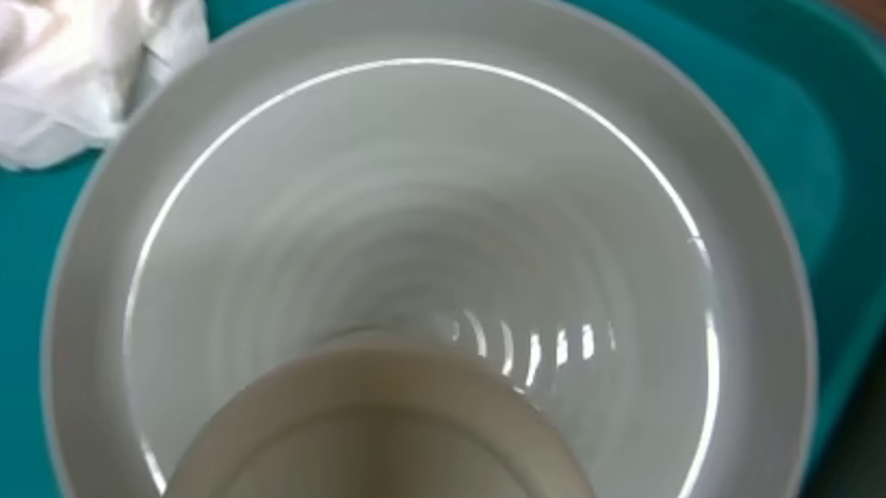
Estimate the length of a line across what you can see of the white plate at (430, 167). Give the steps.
Physical size: about 18.2 cm
Opposite edges: (67, 235), (807, 299)
Apparent size = sqrt((807 - 67)^2 + (299 - 235)^2) = 743 px
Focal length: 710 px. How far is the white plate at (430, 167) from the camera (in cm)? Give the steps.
Depth = focal length * physical size / apparent size = 710 * 18.2 / 743 = 17.4 cm
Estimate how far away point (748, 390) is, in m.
0.18
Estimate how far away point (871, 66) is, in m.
0.18
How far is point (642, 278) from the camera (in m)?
0.19
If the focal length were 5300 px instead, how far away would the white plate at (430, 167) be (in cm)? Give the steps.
Depth = focal length * physical size / apparent size = 5300 * 18.2 / 743 = 129.8 cm
